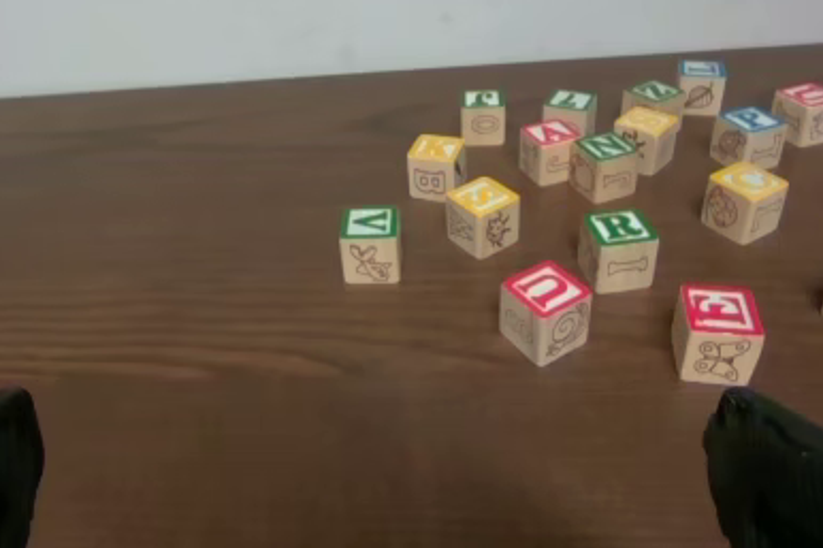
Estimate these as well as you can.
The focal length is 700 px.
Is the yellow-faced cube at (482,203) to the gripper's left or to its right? Right.
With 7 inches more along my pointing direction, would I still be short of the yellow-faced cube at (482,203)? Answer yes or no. Yes.
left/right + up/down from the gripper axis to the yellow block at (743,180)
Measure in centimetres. Right: 20.3 centimetres, then down: 9.0 centimetres.
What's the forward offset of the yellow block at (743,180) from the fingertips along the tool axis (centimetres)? Roughly 26.5 centimetres.
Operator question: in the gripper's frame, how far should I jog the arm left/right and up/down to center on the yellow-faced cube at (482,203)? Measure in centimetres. Right: 6.2 centimetres, then down: 10.3 centimetres.
